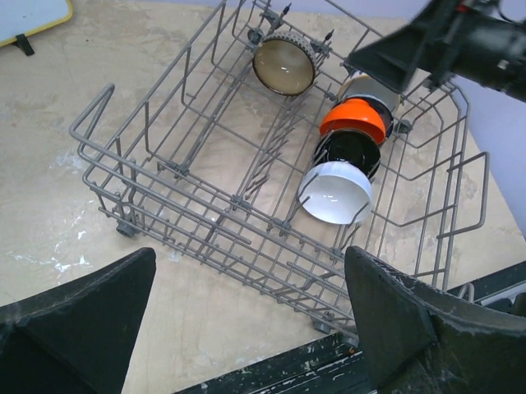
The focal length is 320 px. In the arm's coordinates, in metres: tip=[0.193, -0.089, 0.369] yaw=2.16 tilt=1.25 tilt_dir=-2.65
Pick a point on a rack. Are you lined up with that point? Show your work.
Rack: pixel (200, 172)
Spot straight below the gripper: (188, 309)
Error right in the image ≈ 0.000 m
Error up in the image ≈ 0.219 m
Image right, in the arm's axes = (cos(yaw), sin(yaw)) = (cos(2.16), sin(2.16)) = (-0.556, 0.831)
Image up, in the arm's axes = (-sin(yaw), cos(yaw)) = (-0.831, -0.556)
Move = error right × image right + error up × image up = 0.000 × (-0.556, 0.831) + 0.219 × (-0.831, -0.556) = (-0.182, -0.122) m
Target = tip + move = (0.193, -0.089) + (-0.182, -0.122) = (0.011, -0.211) m
Length of the move = √((-0.182)² + (-0.122)²) = 0.219 m
Lined up (within 0.02 m)? 0.219 ≥ 0.02, so no
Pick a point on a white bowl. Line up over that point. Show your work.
White bowl: pixel (340, 189)
Spot straight below the gripper: (188, 309)
Error right in the image ≈ 0.213 m
Error up in the image ≈ 0.179 m
Image right, in the arm's axes = (cos(yaw), sin(yaw)) = (cos(2.16), sin(2.16)) = (-0.556, 0.831)
Image up, in the arm's axes = (-sin(yaw), cos(yaw)) = (-0.831, -0.556)
Move = error right × image right + error up × image up = 0.213 × (-0.556, 0.831) + 0.179 × (-0.831, -0.556) = (-0.267, 0.077) m
Target = tip + move = (0.193, -0.089) + (-0.267, 0.077) = (-0.074, -0.012) m
Length of the move = √((-0.267)² + 0.077²) = 0.278 m
Already lined up (within 0.02 m)? 0.278 ≥ 0.02, so no
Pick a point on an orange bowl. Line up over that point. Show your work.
Orange bowl: pixel (353, 114)
Spot straight below the gripper: (188, 309)
Error right in the image ≈ 0.224 m
Error up in the image ≈ 0.292 m
Image right, in the arm's axes = (cos(yaw), sin(yaw)) = (cos(2.16), sin(2.16)) = (-0.556, 0.831)
Image up, in the arm's axes = (-sin(yaw), cos(yaw)) = (-0.831, -0.556)
Move = error right × image right + error up × image up = 0.224 × (-0.556, 0.831) + 0.292 × (-0.831, -0.556) = (-0.367, 0.024) m
Target = tip + move = (0.193, -0.089) + (-0.367, 0.024) = (-0.174, -0.065) m
Length of the move = √((-0.367)² + 0.024²) = 0.368 m
Already lined up (within 0.02 m)? 0.368 ≥ 0.02, so no
